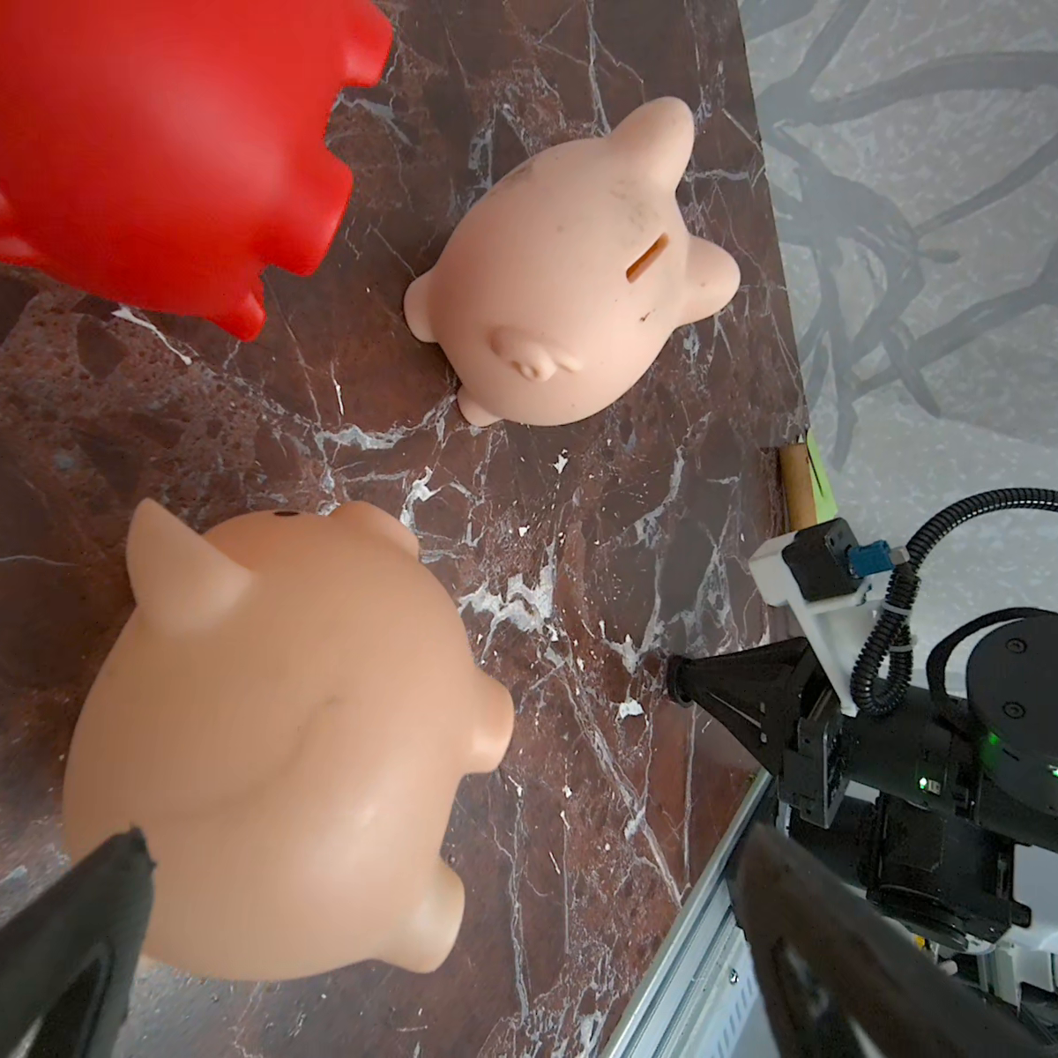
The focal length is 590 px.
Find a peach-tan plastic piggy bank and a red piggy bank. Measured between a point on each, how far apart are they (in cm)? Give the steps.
Peach-tan plastic piggy bank: at (295, 711), depth: about 12.6 cm
Red piggy bank: at (113, 130), depth: about 12.0 cm
Gap in the image plane: about 11.8 cm
Depth gap = 12.6 - 12.0 = 0.6 cm
Total distance = sqrt(gap in the image plane^2 + depth gap^2) = sqrt(11.8^2 + 0.6^2) = 11.8 cm
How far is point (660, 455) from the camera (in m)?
0.418
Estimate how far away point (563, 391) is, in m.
0.237
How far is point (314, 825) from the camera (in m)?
0.122
